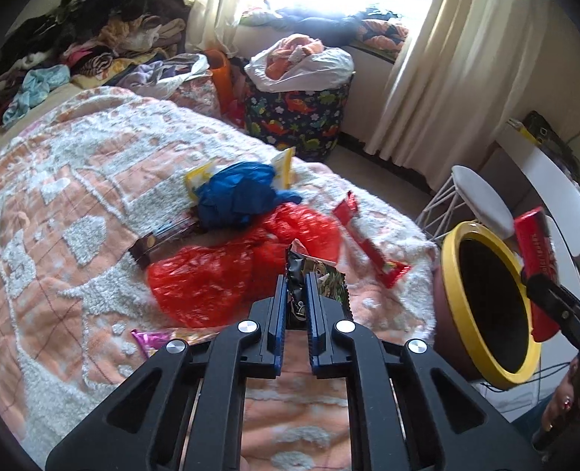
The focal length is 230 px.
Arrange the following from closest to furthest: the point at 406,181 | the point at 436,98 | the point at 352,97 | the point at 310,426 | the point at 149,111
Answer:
the point at 310,426 → the point at 149,111 → the point at 436,98 → the point at 352,97 → the point at 406,181

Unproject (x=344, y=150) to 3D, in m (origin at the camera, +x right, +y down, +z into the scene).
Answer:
(0.343, -0.533, 1.354)

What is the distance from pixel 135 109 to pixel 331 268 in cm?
44.7

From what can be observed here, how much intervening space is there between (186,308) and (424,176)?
146.2cm

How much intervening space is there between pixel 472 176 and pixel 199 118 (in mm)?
937

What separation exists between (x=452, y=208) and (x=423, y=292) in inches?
24.44

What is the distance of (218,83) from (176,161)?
127.3cm

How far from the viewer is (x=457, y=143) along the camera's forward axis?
931mm

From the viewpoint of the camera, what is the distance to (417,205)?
120.4 cm

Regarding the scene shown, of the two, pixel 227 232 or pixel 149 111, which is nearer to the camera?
pixel 227 232

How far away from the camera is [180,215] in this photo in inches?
7.50

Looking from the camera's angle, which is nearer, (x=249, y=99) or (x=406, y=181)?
(x=249, y=99)

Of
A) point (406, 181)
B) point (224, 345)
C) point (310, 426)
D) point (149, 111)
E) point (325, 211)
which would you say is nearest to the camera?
point (224, 345)

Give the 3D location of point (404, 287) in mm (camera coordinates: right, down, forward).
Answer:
(120, 55, 218)

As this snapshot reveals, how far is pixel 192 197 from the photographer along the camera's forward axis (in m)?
0.20

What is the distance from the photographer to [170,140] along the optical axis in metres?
0.26

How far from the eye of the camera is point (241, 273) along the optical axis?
157 millimetres

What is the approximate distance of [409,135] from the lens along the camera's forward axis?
103.9cm

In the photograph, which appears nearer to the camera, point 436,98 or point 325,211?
point 325,211

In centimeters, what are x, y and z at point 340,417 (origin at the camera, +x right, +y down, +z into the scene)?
(3.5, 13.2, 12.5)

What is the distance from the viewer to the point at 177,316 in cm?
13.9

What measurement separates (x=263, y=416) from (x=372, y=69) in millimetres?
1417

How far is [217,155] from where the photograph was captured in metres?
0.25
